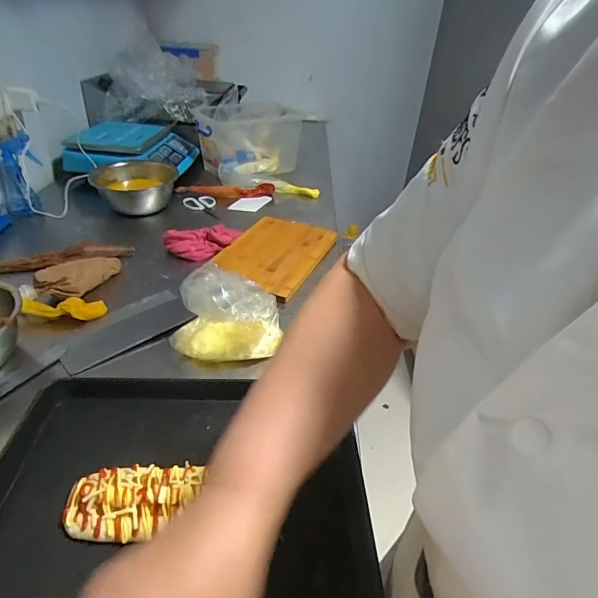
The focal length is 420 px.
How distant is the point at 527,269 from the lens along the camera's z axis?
182 millimetres

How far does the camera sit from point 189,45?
1801 millimetres

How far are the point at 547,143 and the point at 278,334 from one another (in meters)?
0.52

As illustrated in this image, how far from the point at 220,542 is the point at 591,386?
185mm

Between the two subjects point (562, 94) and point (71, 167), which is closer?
point (562, 94)

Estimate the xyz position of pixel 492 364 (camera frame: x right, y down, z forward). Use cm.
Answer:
(8.4, 2.9, 18.3)

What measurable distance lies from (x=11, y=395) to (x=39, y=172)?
0.92 m

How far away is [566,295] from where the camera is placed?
6.38 inches

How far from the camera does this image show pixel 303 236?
98.1cm

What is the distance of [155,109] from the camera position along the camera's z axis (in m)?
1.45

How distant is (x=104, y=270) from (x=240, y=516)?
0.69 m

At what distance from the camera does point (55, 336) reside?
0.68m

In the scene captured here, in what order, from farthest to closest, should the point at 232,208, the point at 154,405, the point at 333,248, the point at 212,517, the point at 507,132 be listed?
the point at 232,208 > the point at 333,248 > the point at 154,405 > the point at 212,517 > the point at 507,132

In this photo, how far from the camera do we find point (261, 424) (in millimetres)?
266

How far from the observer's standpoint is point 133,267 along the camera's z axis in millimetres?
856

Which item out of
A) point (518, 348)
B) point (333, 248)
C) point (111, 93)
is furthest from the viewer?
point (111, 93)

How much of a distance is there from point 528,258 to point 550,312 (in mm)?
28

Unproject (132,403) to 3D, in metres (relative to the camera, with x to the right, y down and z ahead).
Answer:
(-0.226, 0.142, 0.573)

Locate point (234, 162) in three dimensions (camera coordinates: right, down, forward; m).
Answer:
(-0.198, -0.420, 1.304)

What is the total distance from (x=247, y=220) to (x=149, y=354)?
56.3 centimetres

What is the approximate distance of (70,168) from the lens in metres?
1.24

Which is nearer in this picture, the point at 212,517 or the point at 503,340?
the point at 503,340

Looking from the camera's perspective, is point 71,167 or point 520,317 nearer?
point 520,317
